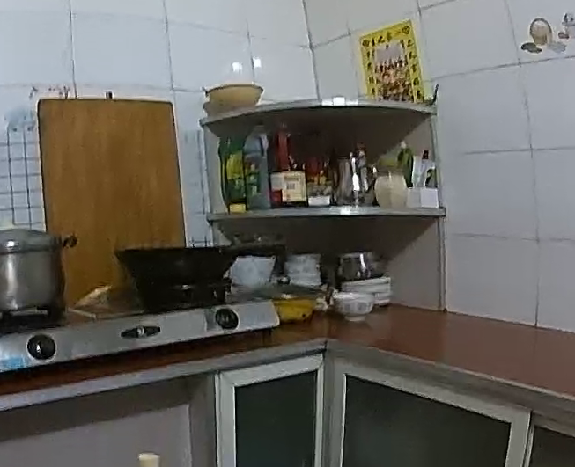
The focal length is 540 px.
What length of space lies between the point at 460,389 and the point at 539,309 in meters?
0.605

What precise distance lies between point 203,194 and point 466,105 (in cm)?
88.6

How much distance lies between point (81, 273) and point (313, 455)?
31.64 inches

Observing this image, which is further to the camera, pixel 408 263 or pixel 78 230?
pixel 408 263

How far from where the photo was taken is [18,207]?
1367mm

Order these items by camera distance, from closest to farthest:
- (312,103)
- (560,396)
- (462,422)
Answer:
(560,396), (462,422), (312,103)

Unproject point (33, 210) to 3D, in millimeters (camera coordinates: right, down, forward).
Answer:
(-693, -85, 1393)

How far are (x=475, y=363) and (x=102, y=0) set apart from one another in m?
1.461

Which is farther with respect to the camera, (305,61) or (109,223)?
(305,61)

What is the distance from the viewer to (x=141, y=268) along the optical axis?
125.6 centimetres

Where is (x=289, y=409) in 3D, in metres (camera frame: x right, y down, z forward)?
(0.011, 0.401, 1.210)

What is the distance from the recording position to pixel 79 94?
59.03 inches

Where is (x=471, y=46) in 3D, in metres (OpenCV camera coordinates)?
(0.587, -0.594, 1.546)

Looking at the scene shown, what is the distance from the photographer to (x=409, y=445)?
43.15 inches

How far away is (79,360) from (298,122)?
102.4 centimetres

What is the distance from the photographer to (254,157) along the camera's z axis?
1722 mm

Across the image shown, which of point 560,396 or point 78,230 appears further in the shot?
point 78,230

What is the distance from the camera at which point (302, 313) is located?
1467mm

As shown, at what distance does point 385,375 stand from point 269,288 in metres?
0.492

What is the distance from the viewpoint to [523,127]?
4.732ft

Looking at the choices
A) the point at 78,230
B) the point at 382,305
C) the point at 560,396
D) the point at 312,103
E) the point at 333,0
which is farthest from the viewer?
the point at 333,0

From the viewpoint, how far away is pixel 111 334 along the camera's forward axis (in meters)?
1.011

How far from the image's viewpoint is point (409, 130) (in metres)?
1.733
